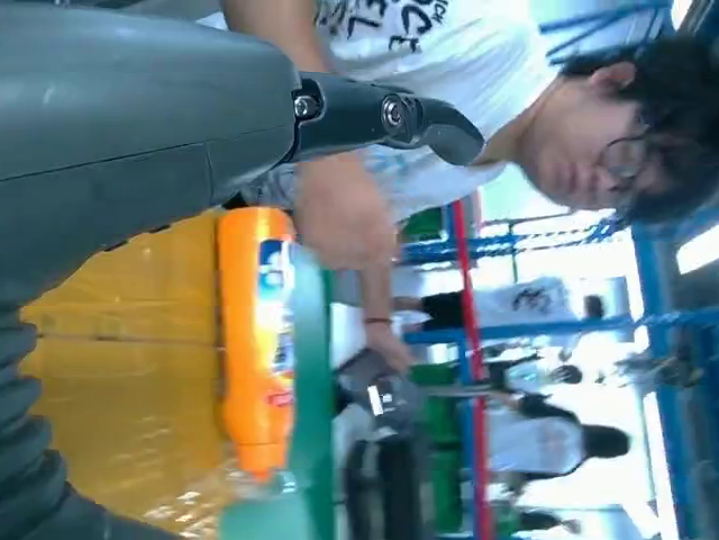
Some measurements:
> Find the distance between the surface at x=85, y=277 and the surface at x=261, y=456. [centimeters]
~22.8 centimeters
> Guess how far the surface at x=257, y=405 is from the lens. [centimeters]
~45.2 centimeters
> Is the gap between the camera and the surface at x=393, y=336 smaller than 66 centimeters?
No
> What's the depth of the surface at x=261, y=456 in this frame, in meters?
~0.450 meters
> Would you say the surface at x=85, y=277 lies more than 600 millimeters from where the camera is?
No
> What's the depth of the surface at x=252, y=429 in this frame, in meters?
~0.451 meters
